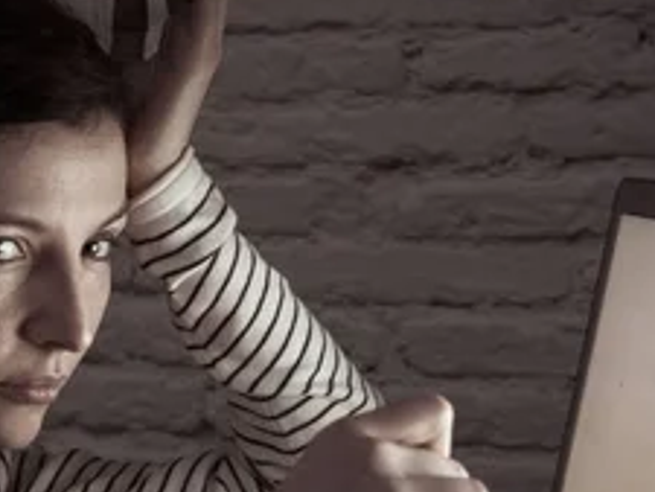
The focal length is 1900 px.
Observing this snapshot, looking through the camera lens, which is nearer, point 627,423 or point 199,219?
point 627,423

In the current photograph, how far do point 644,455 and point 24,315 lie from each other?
38 cm

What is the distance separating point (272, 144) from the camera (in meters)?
1.73

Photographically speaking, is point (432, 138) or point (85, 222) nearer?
point (85, 222)

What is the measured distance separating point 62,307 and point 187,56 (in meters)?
0.34

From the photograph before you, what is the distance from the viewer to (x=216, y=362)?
1.45 m

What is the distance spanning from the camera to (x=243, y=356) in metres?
1.44

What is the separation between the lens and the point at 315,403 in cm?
145

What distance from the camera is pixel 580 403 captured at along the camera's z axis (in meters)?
1.35

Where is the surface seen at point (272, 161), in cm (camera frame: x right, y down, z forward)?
(-5, -8, 174)

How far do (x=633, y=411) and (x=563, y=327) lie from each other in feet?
1.63

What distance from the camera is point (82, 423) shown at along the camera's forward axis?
1806 millimetres

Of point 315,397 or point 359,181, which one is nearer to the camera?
point 315,397

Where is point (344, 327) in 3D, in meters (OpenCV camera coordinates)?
(0.02, 0.07, 1.73)

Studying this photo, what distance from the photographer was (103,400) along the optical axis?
70.7 inches

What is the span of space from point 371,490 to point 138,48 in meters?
0.64

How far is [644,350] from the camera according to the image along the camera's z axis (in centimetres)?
120

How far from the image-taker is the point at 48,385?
1.15 meters

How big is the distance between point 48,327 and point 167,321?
0.66 metres

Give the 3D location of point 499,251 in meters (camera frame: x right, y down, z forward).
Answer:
(0.15, 0.01, 1.70)

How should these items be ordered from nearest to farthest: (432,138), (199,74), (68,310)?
(68,310) → (199,74) → (432,138)

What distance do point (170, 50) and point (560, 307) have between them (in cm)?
47

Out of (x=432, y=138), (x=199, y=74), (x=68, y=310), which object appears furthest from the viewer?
(x=432, y=138)
